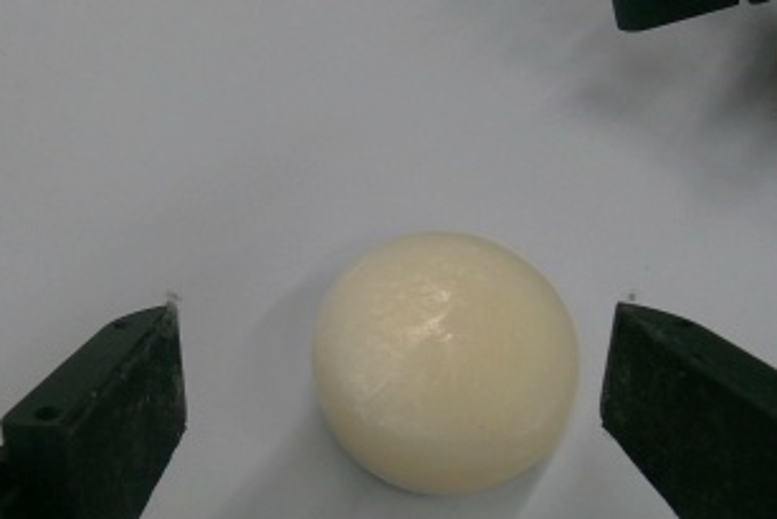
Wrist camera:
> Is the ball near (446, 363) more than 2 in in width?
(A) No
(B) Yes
(B)
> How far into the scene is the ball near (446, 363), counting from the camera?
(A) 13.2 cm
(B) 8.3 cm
(A)
